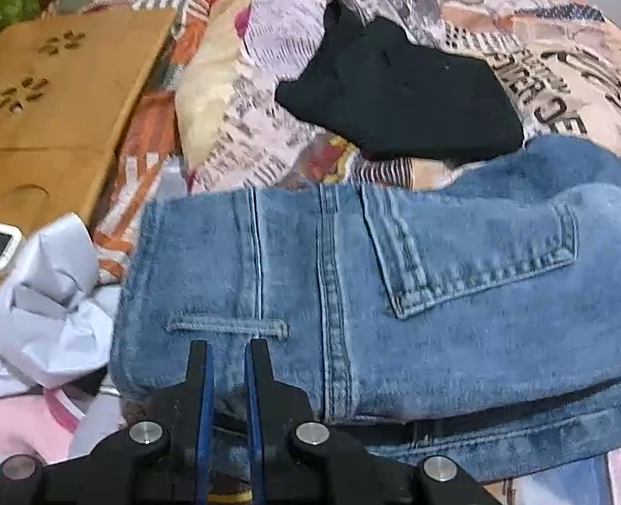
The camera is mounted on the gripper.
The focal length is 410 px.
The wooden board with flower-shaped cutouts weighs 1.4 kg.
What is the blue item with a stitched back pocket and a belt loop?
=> A pair of denim jeans
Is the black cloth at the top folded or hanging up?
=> The black cloth is folded and lying flat.
The spot at (469,16) — depth (mm)?
=> Around 552 mm
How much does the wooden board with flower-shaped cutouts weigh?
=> 1.4 kg
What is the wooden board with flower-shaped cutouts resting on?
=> It is resting on the patterned fabric.
In this picture, how far from the camera is the jeans @ (430,287) (mm)?
=> Around 192 mm
